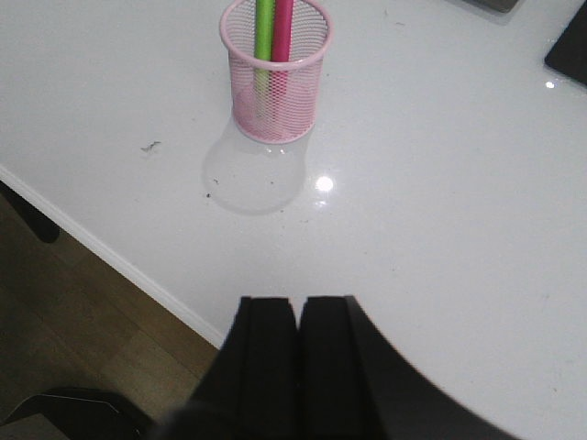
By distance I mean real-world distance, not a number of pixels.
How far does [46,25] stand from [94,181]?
21.4 cm

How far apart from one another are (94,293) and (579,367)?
1.048 meters

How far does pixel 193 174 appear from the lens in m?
0.401

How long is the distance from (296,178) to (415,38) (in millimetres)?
232

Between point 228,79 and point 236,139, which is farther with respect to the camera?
point 228,79

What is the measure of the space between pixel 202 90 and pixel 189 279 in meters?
0.198

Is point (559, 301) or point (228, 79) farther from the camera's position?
point (228, 79)

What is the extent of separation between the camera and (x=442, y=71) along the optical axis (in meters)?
0.482

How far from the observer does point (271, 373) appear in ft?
0.278

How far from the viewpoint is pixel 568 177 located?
0.422 m

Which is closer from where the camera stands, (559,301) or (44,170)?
(559,301)

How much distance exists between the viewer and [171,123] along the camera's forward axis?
1.403 feet

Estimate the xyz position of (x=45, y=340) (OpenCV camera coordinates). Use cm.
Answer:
(-56.9, 30.5, 105.8)

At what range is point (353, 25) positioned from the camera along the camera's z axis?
1.670ft

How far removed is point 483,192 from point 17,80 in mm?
455

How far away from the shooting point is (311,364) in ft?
0.295

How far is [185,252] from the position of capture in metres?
0.365

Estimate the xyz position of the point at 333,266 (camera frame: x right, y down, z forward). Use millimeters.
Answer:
(35, 46, 366)

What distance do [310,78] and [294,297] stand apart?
0.574 ft

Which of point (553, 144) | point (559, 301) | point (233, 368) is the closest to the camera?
point (233, 368)

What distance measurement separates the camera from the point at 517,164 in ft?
1.398

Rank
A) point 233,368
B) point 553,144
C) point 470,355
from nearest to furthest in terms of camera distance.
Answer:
point 233,368 → point 470,355 → point 553,144

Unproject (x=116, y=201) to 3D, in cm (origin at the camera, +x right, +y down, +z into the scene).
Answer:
(-14.7, -0.7, 38.4)
